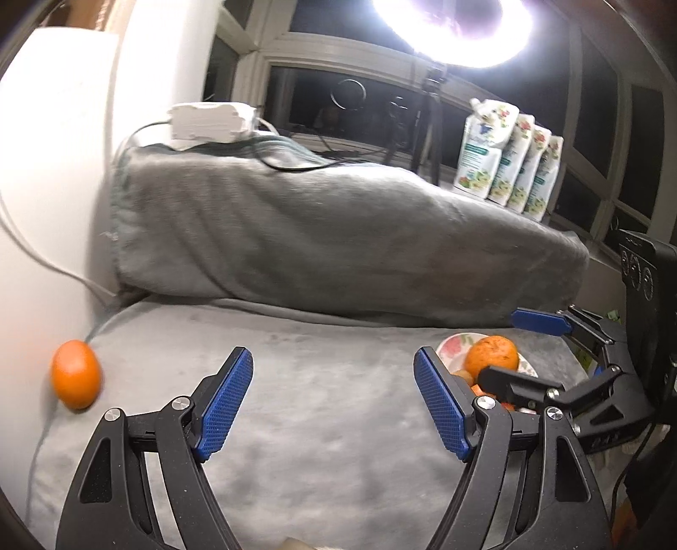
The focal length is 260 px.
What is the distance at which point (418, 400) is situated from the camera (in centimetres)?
26.2

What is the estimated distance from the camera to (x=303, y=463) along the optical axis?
0.187 metres

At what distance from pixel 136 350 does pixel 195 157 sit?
0.241 meters

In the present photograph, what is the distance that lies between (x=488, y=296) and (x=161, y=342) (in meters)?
0.472

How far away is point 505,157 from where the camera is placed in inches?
16.70

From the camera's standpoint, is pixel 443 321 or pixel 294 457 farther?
pixel 443 321

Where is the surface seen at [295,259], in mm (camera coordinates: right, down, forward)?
(-44, -25, 301)

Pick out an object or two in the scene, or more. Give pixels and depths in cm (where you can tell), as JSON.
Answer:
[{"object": "tall blanket-covered cushion", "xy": [338, 236], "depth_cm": 28.7}, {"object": "white power adapter", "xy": [210, 123], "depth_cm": 24.8}, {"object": "loose orange fruit", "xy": [76, 374]}]

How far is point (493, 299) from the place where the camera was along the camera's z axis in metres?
0.372

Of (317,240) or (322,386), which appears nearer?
(322,386)

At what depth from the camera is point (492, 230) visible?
11.90 inches

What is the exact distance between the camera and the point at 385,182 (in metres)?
0.276

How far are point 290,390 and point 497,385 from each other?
0.199 metres

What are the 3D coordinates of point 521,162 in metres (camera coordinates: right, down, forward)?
(0.397, -0.251, 0.401)

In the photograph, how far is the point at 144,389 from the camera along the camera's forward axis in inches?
7.94

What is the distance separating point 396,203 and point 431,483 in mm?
294

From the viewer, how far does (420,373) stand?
0.110 meters

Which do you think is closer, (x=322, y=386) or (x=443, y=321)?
(x=322, y=386)
